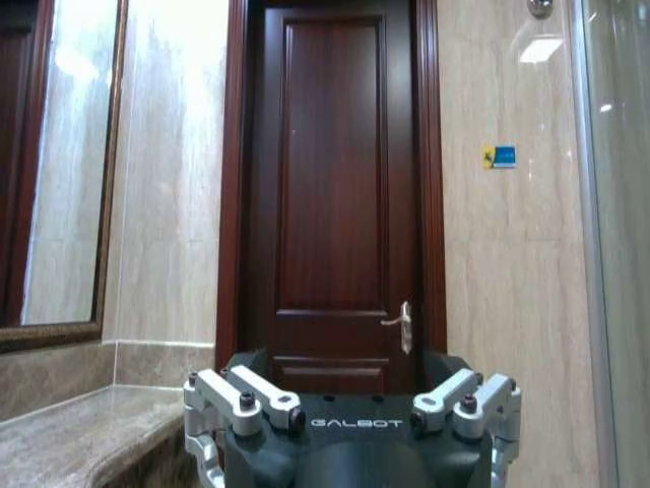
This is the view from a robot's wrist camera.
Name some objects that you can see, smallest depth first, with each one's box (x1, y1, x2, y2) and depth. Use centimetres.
1. glass shower panel: [583, 0, 650, 487]; 123.5 cm
2. blue and yellow sticker: [483, 146, 516, 169]; 125.8 cm
3. framed mirror: [0, 0, 128, 353]; 133.5 cm
4. dark wooden door: [241, 0, 420, 392]; 133.7 cm

